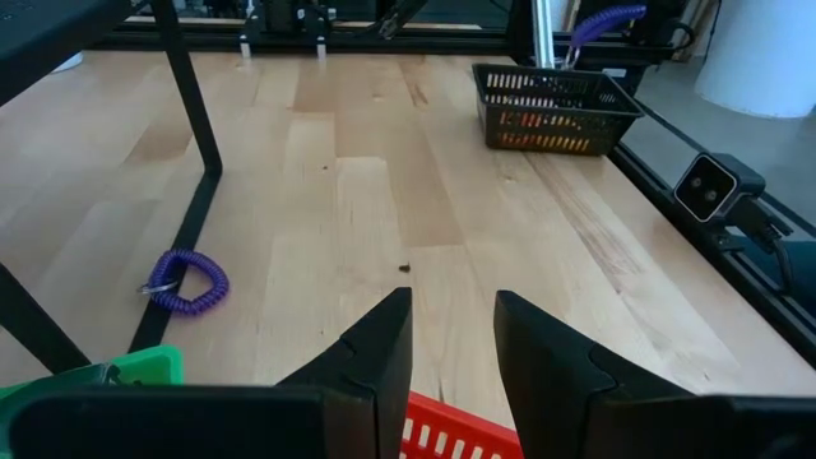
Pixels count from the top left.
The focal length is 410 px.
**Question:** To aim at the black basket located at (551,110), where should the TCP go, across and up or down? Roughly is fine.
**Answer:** That's 5 in to the right and 1 in up.

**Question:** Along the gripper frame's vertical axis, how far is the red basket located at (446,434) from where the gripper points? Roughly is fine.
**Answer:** In the gripper's own frame, the vertical correction needed to align with the red basket located at (446,434) is 3 in down.

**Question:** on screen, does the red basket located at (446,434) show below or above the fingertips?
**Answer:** In the photo, the red basket located at (446,434) is below the fingertips.

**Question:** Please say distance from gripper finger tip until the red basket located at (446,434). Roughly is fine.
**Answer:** 3 in from the fingertips.

